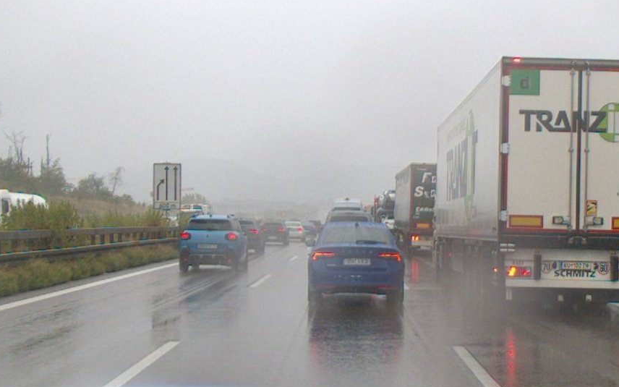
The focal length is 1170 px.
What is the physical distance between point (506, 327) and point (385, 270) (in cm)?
254

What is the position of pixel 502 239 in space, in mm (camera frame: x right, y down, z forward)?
(3122, 718, 18793)

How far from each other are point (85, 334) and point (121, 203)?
579cm

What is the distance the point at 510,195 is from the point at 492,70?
1967 millimetres

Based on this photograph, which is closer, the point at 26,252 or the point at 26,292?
the point at 26,292

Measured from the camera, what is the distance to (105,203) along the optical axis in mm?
53113

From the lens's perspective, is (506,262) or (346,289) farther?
(346,289)

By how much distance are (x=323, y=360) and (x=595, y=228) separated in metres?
5.11

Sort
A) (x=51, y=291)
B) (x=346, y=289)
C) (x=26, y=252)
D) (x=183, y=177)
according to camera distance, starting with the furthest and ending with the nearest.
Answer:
(x=183, y=177)
(x=26, y=252)
(x=51, y=291)
(x=346, y=289)

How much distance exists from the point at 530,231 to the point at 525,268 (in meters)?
0.58

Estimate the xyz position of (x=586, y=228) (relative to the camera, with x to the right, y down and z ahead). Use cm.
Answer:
(451, 53, 1876)

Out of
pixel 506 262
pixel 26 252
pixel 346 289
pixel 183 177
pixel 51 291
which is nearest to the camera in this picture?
pixel 506 262

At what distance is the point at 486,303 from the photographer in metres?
18.8

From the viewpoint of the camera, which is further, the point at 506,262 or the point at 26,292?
the point at 26,292

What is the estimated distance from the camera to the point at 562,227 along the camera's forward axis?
18732mm

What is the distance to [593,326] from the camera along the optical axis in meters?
50.4

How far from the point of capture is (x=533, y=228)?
18.7m

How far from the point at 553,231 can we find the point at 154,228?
3633 centimetres

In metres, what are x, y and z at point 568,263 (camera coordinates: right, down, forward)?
(4.23, 1.09, 18.81)

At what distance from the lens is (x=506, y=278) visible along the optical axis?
18.7m

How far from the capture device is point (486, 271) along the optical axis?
61.6 ft

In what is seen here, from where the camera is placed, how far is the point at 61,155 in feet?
172

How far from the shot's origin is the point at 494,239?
18769 millimetres
